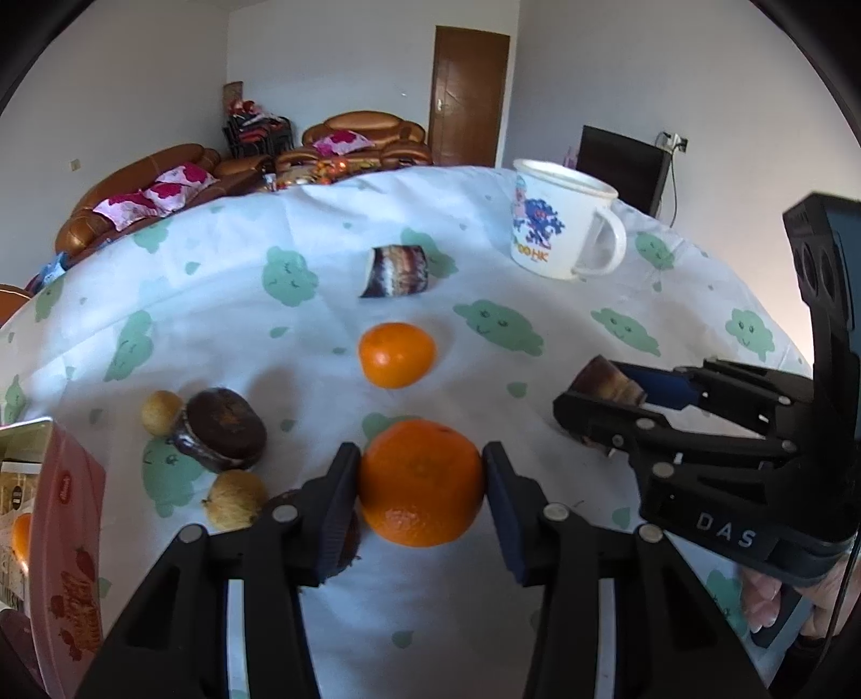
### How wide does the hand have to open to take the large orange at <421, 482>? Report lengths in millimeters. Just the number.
41

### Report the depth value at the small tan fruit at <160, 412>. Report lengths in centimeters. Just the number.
13.1

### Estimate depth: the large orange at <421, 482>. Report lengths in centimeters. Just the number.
9.7

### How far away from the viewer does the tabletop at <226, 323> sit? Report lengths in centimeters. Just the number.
20.5

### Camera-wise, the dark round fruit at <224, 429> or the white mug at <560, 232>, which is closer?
dark round fruit

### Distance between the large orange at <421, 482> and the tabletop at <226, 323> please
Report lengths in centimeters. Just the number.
18.9

